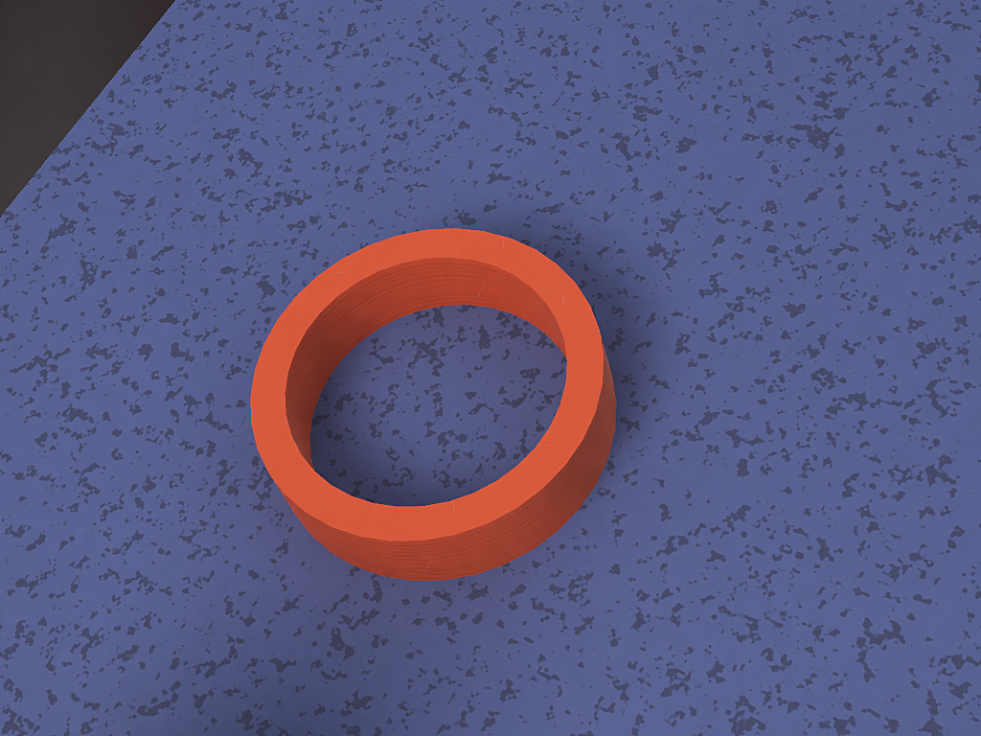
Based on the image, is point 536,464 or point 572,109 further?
point 572,109

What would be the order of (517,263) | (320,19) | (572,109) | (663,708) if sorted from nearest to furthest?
1. (663,708)
2. (517,263)
3. (572,109)
4. (320,19)

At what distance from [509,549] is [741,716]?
0.073m

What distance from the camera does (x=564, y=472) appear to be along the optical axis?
18.39 inches

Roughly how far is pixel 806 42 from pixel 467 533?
0.192 meters

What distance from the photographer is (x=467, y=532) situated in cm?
46.2

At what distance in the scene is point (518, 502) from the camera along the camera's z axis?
462 mm

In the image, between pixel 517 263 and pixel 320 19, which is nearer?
pixel 517 263

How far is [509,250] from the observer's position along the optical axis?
1.648 feet

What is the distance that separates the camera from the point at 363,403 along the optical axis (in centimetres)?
51.5

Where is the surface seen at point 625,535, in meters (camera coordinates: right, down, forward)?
(0.035, 0.043, 0.478)

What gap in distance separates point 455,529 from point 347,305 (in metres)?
0.082

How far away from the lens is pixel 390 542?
0.465 m

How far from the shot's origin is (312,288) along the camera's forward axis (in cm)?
50.9

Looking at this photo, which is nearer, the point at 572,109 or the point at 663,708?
the point at 663,708

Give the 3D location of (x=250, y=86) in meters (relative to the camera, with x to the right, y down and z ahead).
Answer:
(-0.076, -0.089, 0.585)

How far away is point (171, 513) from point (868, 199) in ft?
0.696

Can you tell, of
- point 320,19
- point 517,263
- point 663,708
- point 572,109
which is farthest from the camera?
point 320,19

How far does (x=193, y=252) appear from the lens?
555mm

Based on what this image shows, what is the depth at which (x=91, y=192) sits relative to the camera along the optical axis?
1.886 feet

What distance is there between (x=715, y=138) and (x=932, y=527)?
138 mm

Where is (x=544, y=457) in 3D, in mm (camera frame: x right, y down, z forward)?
(14, 23, 467)

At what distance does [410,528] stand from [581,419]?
51 millimetres
